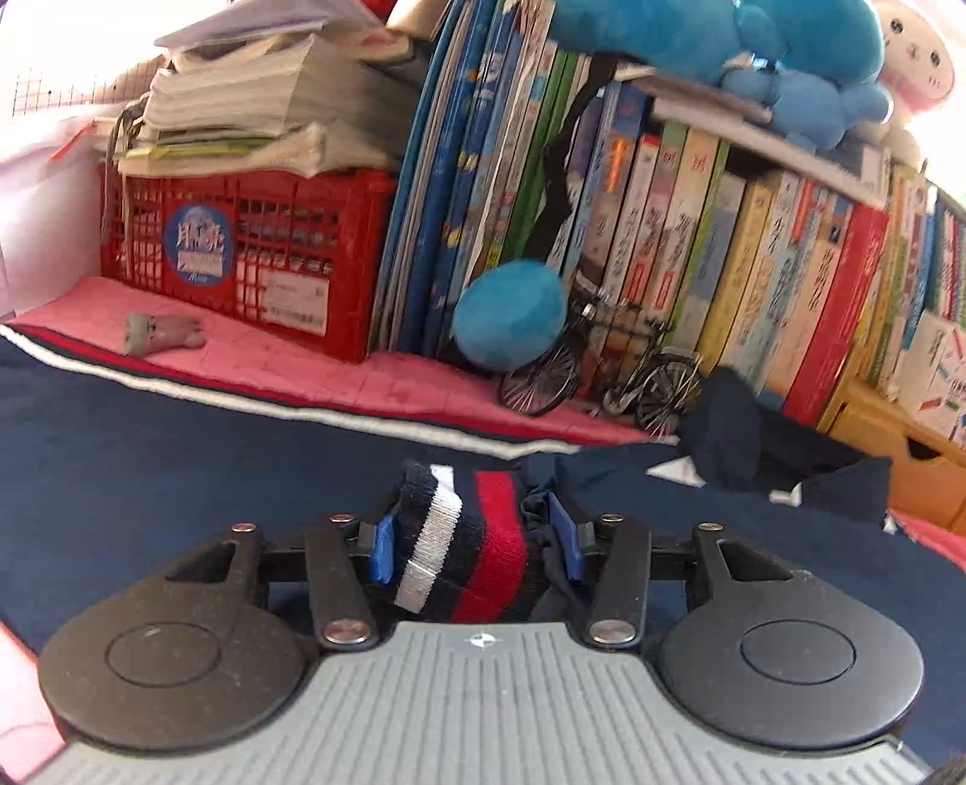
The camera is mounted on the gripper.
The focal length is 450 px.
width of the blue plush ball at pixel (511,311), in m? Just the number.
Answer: 0.073
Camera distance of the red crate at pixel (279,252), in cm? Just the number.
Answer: 30.3
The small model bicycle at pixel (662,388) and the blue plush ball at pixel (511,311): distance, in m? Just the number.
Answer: 0.127
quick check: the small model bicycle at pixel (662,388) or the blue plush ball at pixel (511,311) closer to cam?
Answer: blue plush ball
